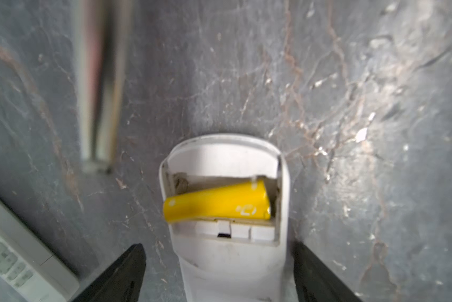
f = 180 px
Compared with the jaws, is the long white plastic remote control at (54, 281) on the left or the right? Left
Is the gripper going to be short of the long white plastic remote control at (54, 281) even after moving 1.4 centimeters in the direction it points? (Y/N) Y
